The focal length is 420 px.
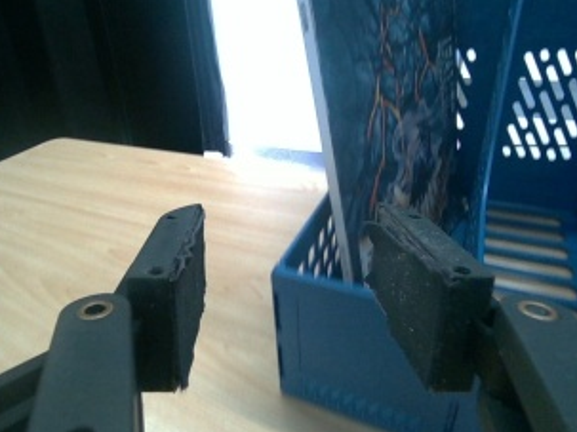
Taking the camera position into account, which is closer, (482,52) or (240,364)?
(240,364)

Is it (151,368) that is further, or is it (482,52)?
(482,52)

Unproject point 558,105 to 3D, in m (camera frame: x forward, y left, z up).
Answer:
(0.336, -0.208, 0.086)

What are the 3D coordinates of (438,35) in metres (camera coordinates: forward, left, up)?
(0.306, -0.108, 0.131)

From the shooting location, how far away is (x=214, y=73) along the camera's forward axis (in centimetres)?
191.7

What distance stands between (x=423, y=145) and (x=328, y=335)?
166mm

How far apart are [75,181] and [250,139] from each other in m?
1.624

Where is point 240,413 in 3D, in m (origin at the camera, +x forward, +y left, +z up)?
(0.225, 0.026, -0.108)

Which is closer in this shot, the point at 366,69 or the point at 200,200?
the point at 366,69

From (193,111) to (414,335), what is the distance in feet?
5.022

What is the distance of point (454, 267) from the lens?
0.248ft

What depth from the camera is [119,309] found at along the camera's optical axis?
6.5cm

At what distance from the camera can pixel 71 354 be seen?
5.4 centimetres

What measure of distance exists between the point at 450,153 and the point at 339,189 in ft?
0.604

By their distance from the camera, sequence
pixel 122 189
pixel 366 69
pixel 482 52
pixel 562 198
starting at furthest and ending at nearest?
pixel 122 189 > pixel 562 198 > pixel 482 52 > pixel 366 69

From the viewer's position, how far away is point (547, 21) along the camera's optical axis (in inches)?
12.27

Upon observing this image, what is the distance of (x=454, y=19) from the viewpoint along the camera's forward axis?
1.080 ft

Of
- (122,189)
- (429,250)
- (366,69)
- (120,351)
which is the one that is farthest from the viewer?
(122,189)

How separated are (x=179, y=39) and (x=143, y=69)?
0.624 feet

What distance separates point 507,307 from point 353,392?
16.0cm

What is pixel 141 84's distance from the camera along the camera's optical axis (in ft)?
4.908

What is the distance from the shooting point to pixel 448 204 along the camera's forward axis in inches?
14.20

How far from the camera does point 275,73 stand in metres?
1.868
